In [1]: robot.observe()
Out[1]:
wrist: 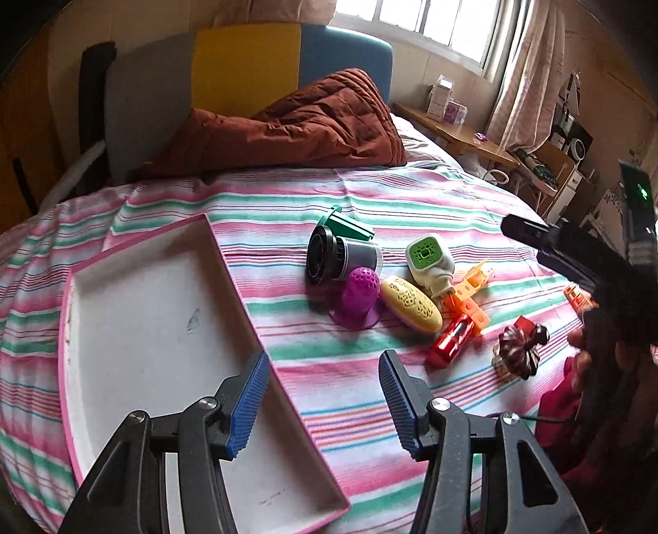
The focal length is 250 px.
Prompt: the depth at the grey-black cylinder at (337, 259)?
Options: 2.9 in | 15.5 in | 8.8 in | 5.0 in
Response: 8.8 in

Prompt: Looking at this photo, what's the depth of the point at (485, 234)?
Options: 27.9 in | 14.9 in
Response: 14.9 in

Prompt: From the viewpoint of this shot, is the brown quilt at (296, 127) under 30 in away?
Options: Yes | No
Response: Yes

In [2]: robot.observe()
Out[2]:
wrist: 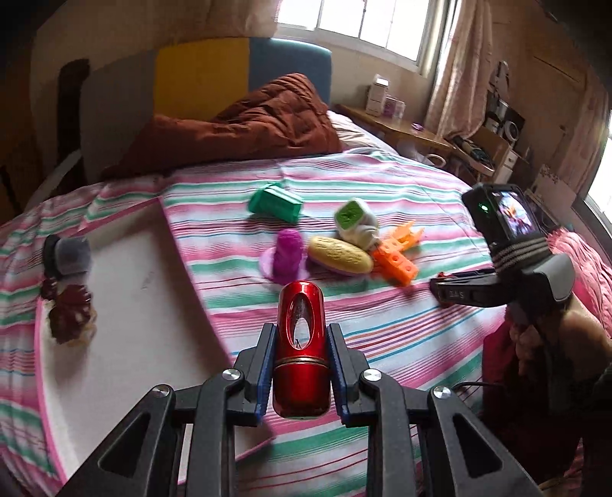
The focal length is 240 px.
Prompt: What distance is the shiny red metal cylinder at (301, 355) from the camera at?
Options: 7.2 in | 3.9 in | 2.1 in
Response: 3.9 in

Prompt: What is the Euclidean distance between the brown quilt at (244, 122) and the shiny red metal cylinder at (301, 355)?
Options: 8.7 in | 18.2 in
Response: 18.2 in

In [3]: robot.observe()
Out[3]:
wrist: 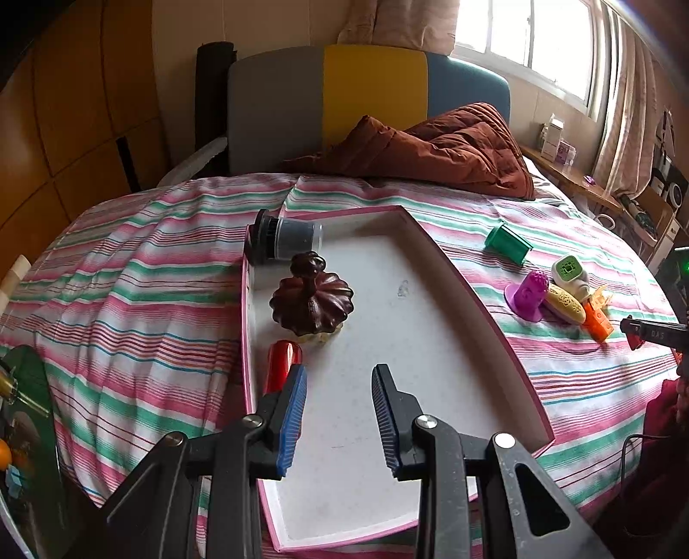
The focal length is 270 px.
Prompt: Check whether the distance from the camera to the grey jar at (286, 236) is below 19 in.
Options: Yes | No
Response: Yes

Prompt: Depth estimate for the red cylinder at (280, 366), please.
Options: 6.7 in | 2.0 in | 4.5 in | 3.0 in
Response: 6.7 in

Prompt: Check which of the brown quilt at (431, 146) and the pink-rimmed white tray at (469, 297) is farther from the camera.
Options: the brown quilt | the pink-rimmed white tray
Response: the brown quilt

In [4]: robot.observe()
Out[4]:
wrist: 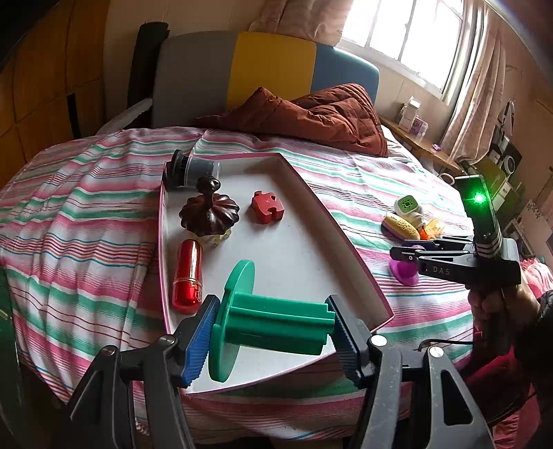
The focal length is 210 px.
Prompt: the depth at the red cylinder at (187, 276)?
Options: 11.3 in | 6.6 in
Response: 6.6 in

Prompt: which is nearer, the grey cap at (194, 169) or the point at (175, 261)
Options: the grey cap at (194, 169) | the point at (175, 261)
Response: the point at (175, 261)

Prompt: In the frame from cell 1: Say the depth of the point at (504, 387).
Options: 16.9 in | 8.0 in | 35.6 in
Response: 8.0 in

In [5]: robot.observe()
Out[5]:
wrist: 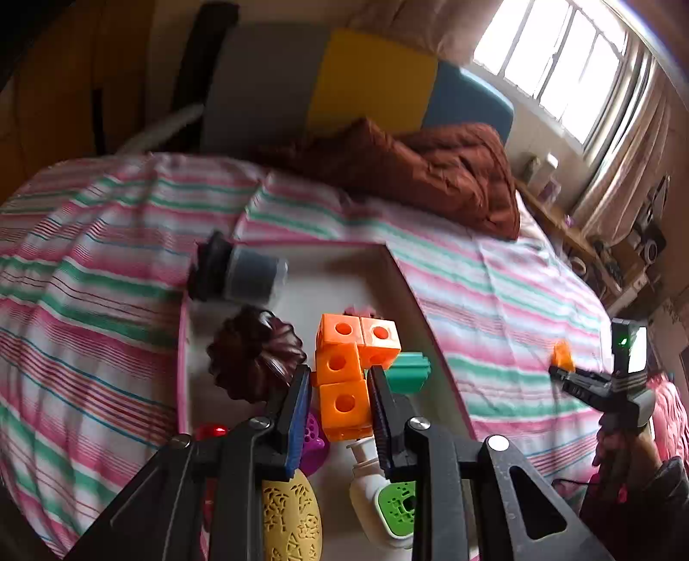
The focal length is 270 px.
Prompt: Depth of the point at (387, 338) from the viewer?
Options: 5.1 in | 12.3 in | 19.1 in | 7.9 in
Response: 5.1 in

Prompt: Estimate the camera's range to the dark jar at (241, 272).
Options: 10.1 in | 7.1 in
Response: 7.1 in

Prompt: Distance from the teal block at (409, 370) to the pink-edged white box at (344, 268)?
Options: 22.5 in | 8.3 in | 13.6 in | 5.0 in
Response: 5.0 in

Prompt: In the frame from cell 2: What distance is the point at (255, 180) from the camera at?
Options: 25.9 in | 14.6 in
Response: 14.6 in

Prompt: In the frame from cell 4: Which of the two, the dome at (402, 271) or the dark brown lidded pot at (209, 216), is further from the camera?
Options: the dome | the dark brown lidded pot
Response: the dome

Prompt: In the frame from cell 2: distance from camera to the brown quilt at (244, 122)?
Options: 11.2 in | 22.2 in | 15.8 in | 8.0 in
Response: 15.8 in

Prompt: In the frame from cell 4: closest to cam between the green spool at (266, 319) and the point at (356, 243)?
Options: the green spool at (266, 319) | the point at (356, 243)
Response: the green spool at (266, 319)

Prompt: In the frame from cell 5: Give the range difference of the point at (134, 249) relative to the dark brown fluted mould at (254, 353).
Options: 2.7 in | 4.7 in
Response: 2.7 in

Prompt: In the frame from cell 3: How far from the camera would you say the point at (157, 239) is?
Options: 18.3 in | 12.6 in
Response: 12.6 in

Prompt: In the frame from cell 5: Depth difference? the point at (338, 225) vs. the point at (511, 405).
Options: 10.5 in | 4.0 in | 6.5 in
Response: 4.0 in

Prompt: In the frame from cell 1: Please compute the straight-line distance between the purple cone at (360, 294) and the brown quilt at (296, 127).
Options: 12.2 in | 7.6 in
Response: 12.2 in

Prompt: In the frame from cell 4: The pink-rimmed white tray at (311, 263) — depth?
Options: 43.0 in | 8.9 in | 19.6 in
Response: 8.9 in

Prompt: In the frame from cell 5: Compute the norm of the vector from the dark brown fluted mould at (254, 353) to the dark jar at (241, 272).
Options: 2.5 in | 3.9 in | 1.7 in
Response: 2.5 in

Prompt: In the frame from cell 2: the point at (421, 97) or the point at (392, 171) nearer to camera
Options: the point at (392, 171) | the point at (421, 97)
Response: the point at (392, 171)

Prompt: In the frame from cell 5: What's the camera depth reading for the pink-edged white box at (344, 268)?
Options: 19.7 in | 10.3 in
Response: 10.3 in

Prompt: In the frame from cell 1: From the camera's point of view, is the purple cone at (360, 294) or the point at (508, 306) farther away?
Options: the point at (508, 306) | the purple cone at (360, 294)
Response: the point at (508, 306)

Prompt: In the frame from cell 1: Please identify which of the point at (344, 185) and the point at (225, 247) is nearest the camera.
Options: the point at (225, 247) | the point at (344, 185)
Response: the point at (225, 247)

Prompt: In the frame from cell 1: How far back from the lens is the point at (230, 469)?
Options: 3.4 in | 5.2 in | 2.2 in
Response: 5.2 in

